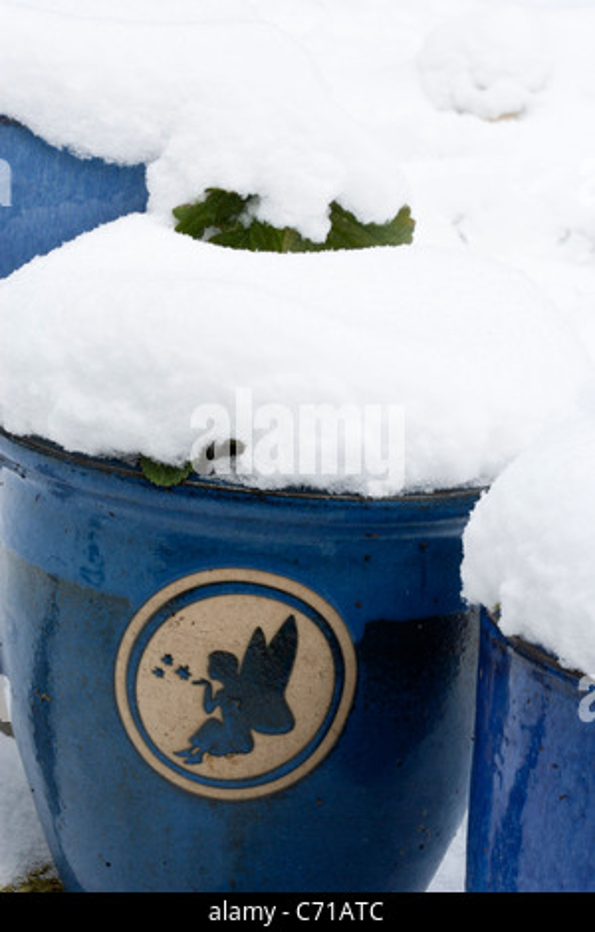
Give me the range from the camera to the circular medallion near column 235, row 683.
About 107.1 centimetres
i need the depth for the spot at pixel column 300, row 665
About 107.0 centimetres
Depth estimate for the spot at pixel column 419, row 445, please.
About 102.0 centimetres
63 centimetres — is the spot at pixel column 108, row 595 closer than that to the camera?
No
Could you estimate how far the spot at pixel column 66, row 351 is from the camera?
About 104.3 centimetres
